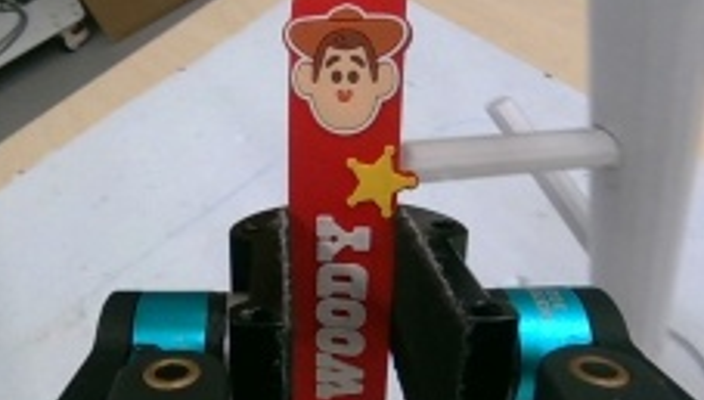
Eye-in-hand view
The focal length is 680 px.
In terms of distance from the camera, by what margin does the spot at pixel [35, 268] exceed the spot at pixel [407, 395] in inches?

10.5

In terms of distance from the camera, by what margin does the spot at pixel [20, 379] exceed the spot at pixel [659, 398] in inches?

9.6

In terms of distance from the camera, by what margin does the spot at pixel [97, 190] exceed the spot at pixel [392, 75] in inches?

11.6

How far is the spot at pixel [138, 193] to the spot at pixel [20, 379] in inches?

4.7

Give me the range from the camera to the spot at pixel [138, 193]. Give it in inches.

14.8

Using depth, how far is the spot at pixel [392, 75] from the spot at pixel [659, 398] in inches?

2.0

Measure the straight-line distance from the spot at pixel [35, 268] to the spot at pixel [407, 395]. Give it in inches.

12.8

